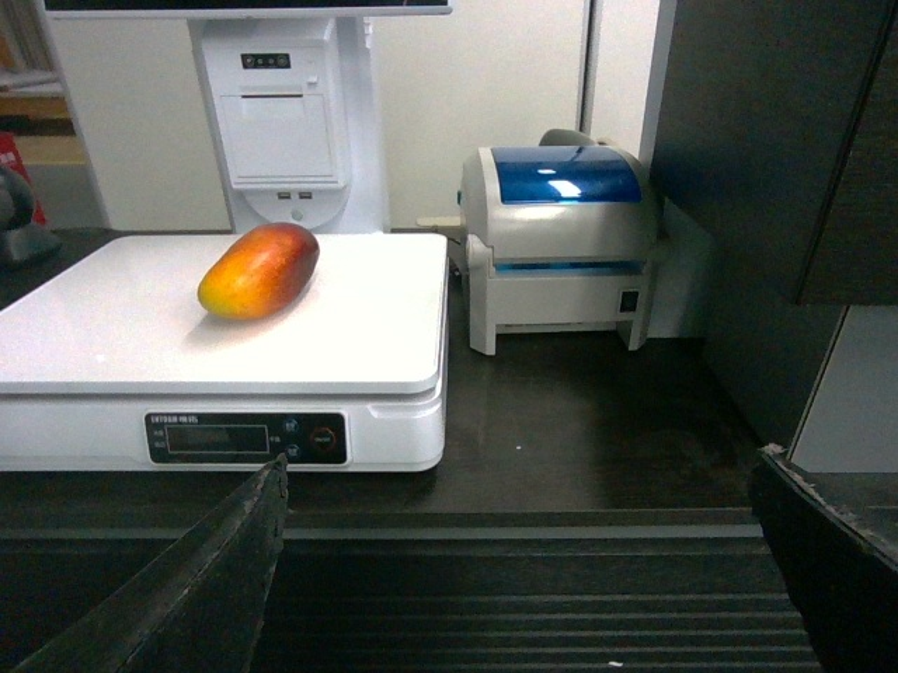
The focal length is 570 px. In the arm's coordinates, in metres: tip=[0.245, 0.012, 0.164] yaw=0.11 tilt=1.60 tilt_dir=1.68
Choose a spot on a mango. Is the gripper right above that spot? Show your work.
Mango: pixel (260, 271)
Where the gripper would land: below the image
Gap right in the image ≈ -0.157 m
Gap up in the image ≈ 0.303 m
Image right, in the arm's axes = (cos(yaw), sin(yaw)) = (cos(0.11), sin(0.11)) = (0.994, 0.110)
Image up, in the arm's axes = (-sin(yaw), cos(yaw)) = (-0.110, 0.994)
Move = gap right × image right + gap up × image up = -0.157 × (0.994, 0.110) + 0.303 × (-0.110, 0.994) = (-0.189, 0.284) m
Goal = tip + move = (0.245, 0.012) + (-0.189, 0.284) = (0.056, 0.296) m
Distance to move = √((-0.189)² + 0.284²) = 0.341 m
Lined up (within 0.02 m)? 0.341 ≥ 0.02, so no
